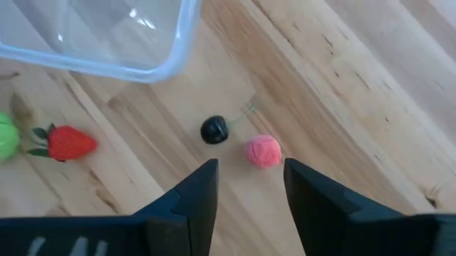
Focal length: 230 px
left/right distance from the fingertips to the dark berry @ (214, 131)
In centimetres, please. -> left 2.4
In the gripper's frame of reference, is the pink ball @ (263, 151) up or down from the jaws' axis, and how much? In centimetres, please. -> down 3.0
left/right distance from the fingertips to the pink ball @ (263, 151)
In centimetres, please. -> right 1.8
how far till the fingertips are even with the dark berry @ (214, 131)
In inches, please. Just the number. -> 3.5
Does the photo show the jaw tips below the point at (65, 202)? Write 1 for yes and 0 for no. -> 0
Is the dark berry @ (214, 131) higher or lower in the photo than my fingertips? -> higher
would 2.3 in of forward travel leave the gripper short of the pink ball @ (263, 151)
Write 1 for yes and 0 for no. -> 1
